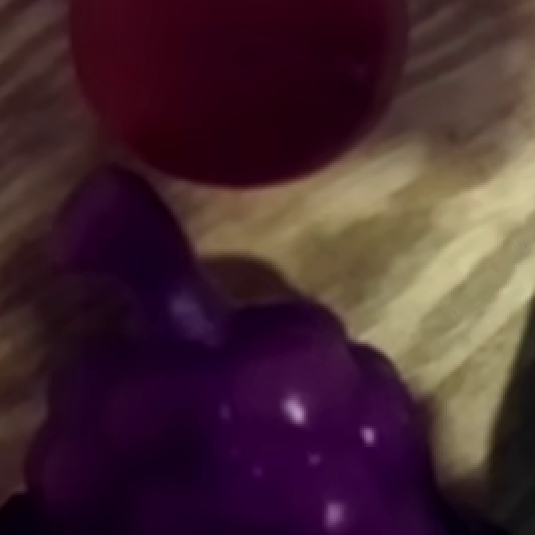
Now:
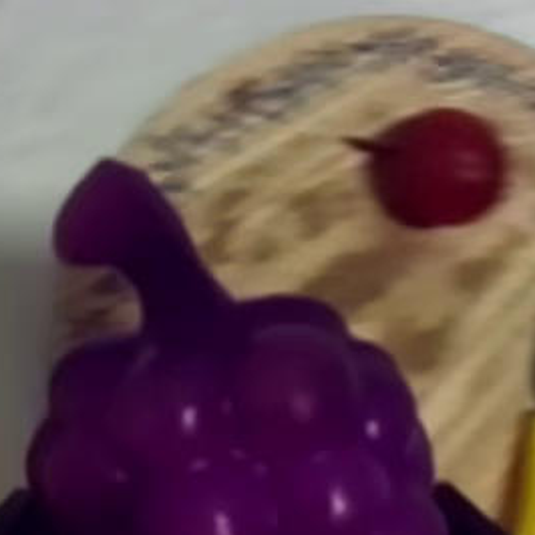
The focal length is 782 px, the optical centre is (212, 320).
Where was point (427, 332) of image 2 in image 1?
hidden
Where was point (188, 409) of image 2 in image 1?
moved
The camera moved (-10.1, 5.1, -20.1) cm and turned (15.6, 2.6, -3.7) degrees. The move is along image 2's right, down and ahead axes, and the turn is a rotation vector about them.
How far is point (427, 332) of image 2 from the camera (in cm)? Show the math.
Same point in image 1: hidden, so can't triangulate
Estimated depth ~ 34.8 cm
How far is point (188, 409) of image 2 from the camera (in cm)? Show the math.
Same point in image 1: it moved, so can't triangulate
Estimated depth ~ 10.3 cm
